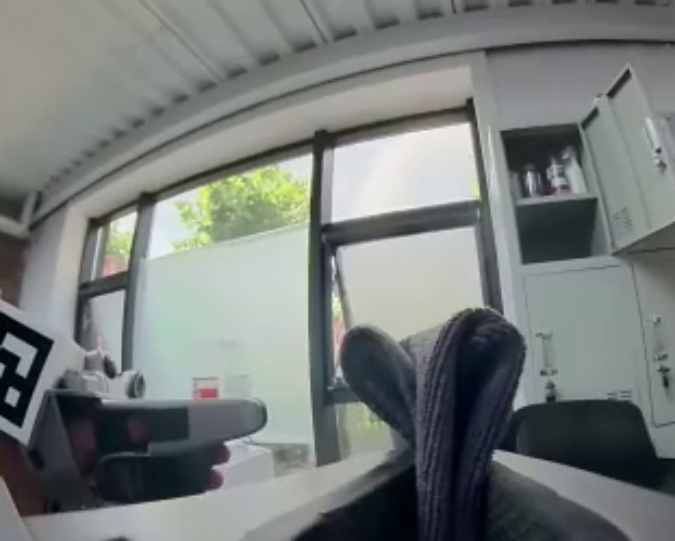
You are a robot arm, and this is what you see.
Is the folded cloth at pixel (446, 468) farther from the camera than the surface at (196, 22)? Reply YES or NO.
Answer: NO
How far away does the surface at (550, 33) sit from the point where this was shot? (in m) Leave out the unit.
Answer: 1.31
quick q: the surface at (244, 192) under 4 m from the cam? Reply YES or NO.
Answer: YES
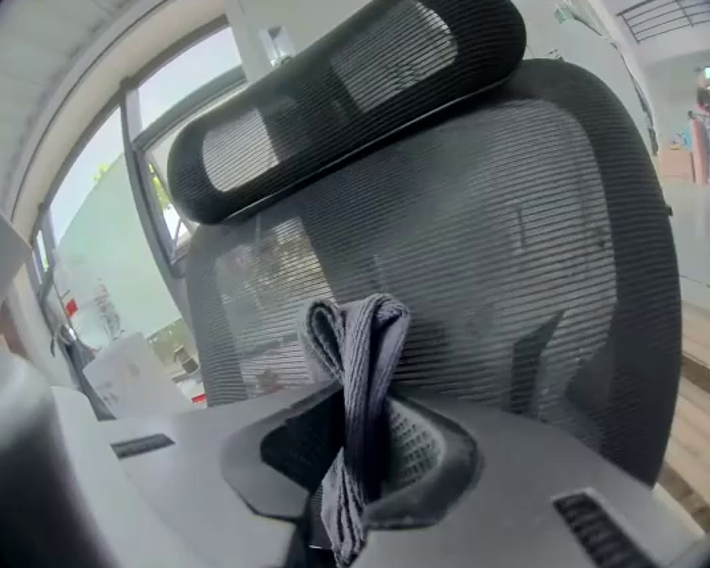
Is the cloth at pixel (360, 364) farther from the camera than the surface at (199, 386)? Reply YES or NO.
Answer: NO
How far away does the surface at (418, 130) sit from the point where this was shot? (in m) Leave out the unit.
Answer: 0.15
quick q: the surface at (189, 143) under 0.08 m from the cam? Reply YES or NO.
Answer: NO
